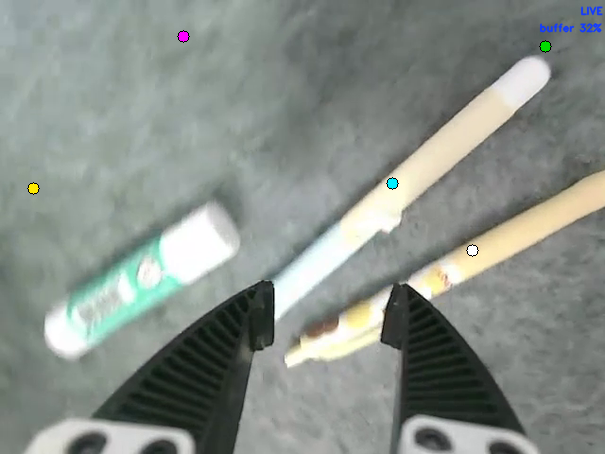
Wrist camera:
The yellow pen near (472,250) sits 15.5 cm from the camera.
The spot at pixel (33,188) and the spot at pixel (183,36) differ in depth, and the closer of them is the spot at pixel (183,36).
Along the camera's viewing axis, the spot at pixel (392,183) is 14.9 cm out.
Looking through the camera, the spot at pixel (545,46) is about 13.1 cm away.
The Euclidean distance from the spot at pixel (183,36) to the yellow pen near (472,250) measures 12.4 cm.
